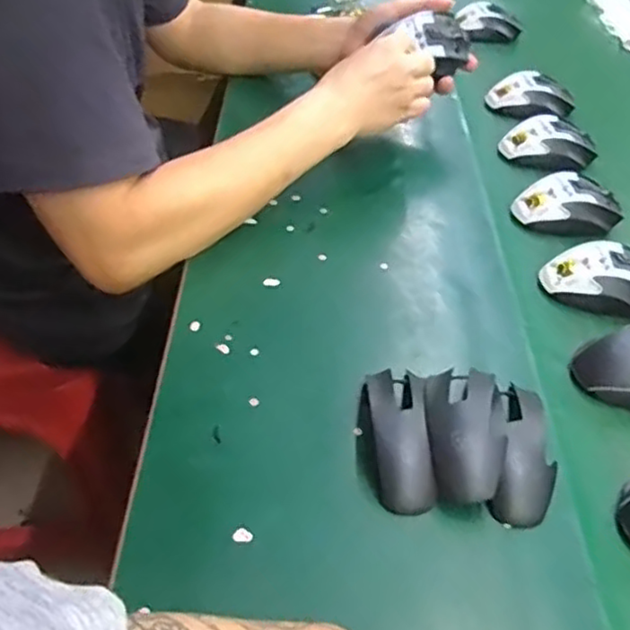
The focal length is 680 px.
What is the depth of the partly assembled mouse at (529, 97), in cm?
89.4
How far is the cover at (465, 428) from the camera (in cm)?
48.6
